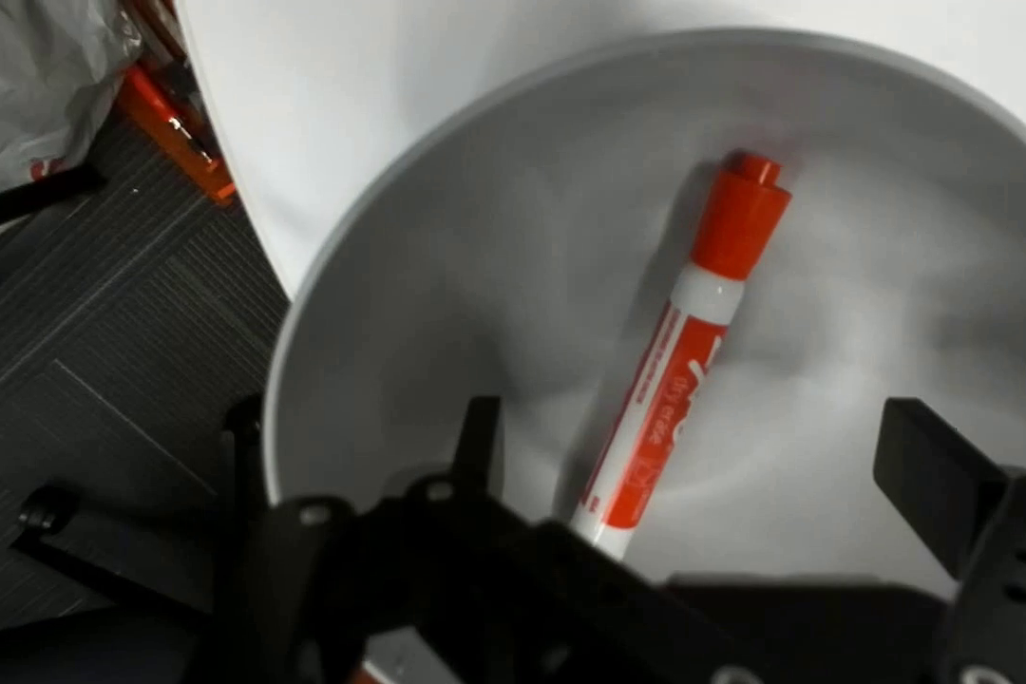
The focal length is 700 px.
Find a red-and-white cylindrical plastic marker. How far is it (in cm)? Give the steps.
Location: (671, 395)
Endpoints: (652, 340), (709, 367)
Span in the image = √((709 − 652)² + (367 − 340)²) = 63 px
True span ≈ 1.6 cm
Distance from the camera = focal length × true span / span in the image = 700 × 1.6 / 63 = 17.8 cm
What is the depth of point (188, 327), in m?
0.992
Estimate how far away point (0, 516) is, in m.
1.122
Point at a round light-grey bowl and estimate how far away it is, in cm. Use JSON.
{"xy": [534, 218], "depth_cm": 17.0}
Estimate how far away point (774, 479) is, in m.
0.206
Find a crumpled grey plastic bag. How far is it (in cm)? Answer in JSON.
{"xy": [24, 91], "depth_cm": 71.7}
